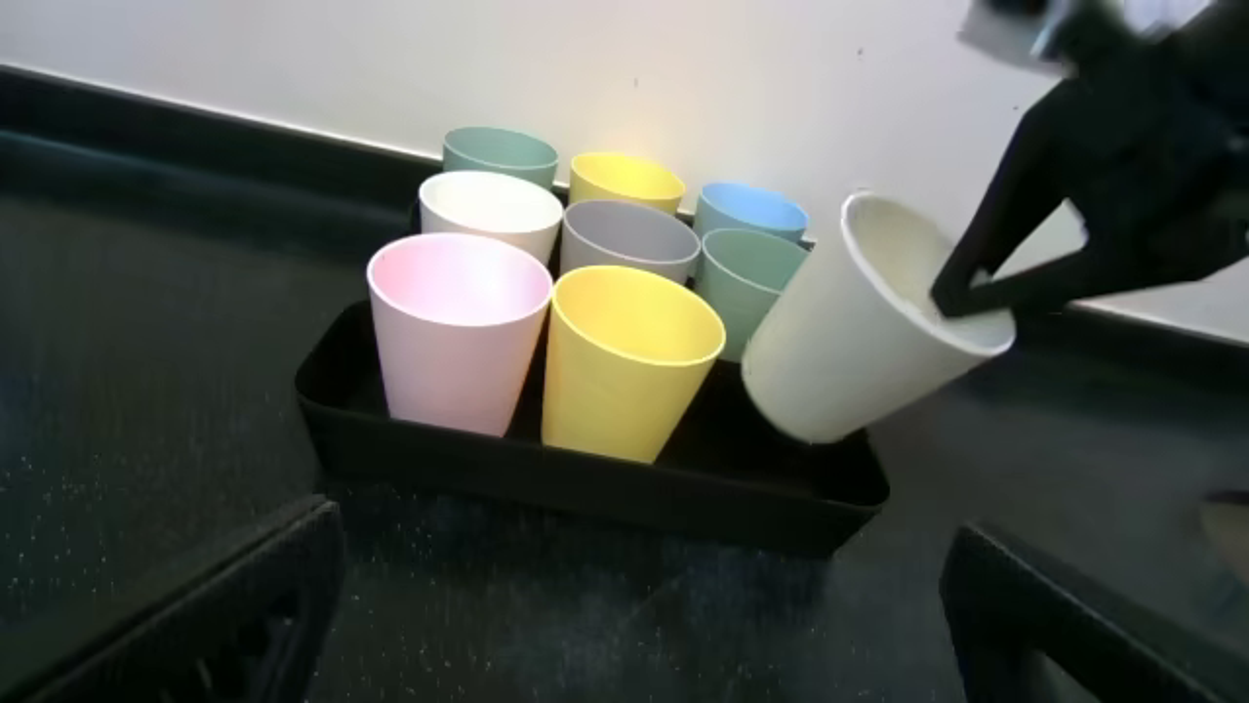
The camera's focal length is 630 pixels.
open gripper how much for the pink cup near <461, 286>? Maybe 6.8 cm.
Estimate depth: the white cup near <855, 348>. 25.3 cm from the camera.
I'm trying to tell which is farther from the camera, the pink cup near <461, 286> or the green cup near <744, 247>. That's the green cup.
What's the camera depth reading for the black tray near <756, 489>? Roughly 28.1 cm from the viewpoint.
